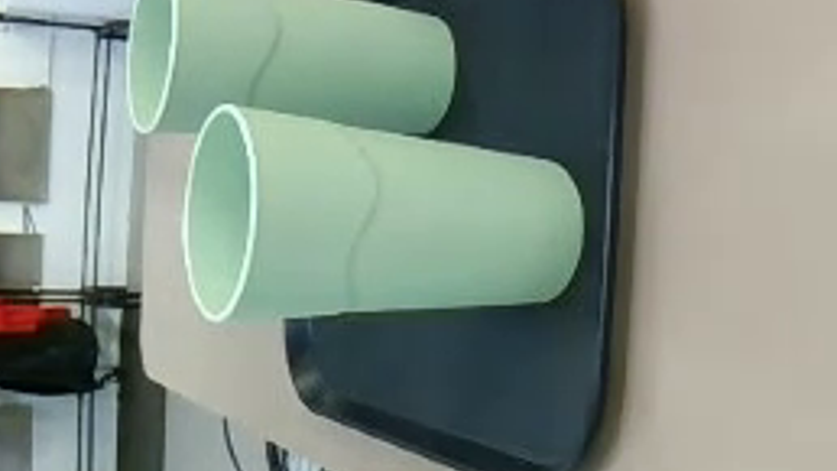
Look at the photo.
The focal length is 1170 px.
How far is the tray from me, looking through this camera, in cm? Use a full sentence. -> The tray lies at roughly 57.4 cm from the camera.
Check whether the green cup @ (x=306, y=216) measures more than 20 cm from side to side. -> No.
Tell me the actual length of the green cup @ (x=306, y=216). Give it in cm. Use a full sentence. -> A ruler laid along the green cup @ (x=306, y=216) would read about 17.3 cm.
